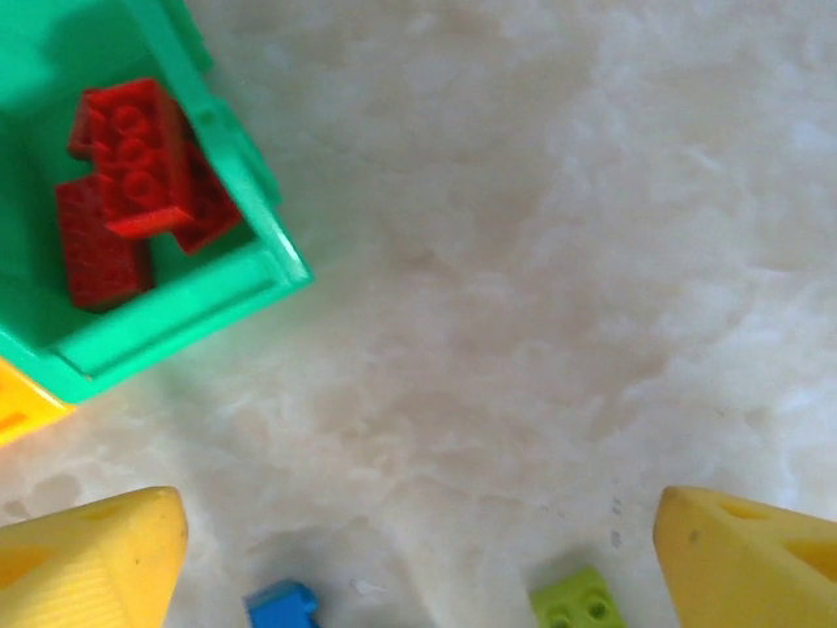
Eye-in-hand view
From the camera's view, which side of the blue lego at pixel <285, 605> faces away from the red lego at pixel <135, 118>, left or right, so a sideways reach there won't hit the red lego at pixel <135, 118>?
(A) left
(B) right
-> (B)
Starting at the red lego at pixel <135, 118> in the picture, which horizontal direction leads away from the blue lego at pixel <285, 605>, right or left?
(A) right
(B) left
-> (B)
